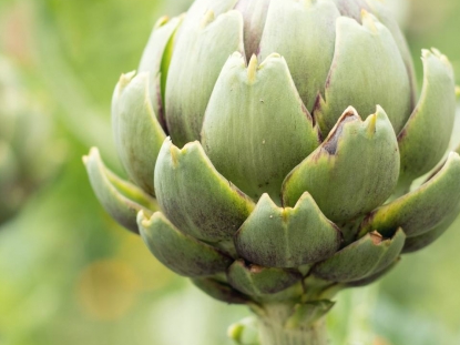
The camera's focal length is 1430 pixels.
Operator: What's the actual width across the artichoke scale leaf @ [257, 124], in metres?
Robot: 0.031
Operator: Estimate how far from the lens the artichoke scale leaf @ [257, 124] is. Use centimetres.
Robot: 32.3
